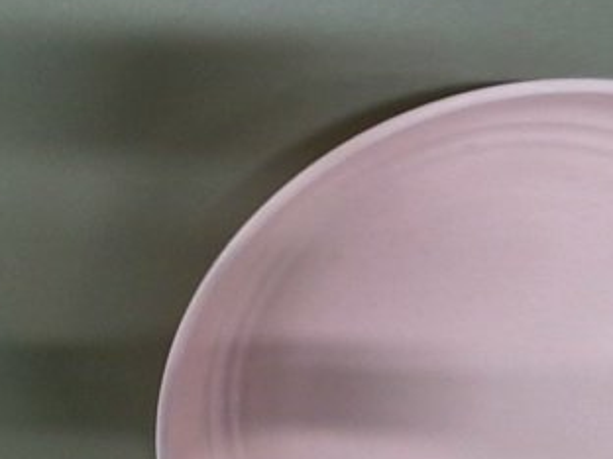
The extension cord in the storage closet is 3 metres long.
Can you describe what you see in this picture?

Part of a pink plate with ring-shaped ridges near its rim is on a plain grey-green surface, with soft shadows falling across both.

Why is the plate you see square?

It isn't square; the visible part of its rim is curved.

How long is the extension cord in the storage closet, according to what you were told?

3 metres

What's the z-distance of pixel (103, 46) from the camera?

7.4 in

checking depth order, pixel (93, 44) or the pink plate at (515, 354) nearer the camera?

pixel (93, 44)

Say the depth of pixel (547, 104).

7.3 in

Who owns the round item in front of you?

I can't tell who owns it from a photo.

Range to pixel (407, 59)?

7.8 in

